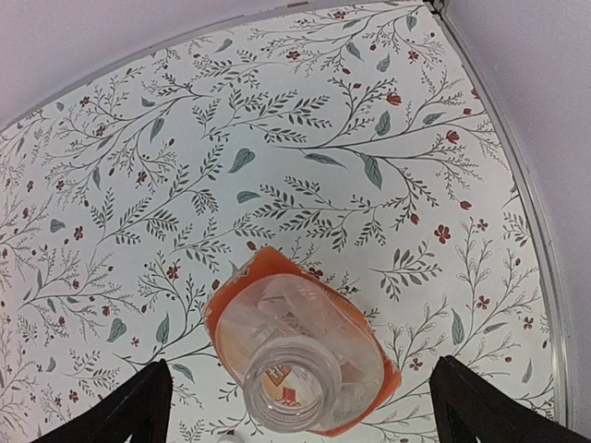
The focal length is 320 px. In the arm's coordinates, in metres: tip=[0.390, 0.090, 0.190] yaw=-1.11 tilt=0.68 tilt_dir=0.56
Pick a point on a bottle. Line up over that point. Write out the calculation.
Bottle: at (312, 369)
Spot straight below the gripper: (305, 365)
Gap right in the image ≈ 0.002 m
Gap up in the image ≈ -0.002 m
Image right, in the arm's axes = (cos(yaw), sin(yaw)) = (cos(-1.11), sin(-1.11)) = (0.445, -0.896)
Image up, in the arm's axes = (-sin(yaw), cos(yaw)) = (0.896, 0.445)
Move = gap right * image right + gap up * image up = 0.002 * (0.445, -0.896) + (-0.002) * (0.896, 0.445) = (-0.001, -0.003) m
Goal = tip + move = (0.390, 0.090) + (-0.001, -0.003) = (0.389, 0.087) m
Length of the move = sqrt((-0.001)^2 + (-0.003)^2) = 0.003 m
Lined up before the move (within 0.02 m)? 0.003 < 0.02, so yes
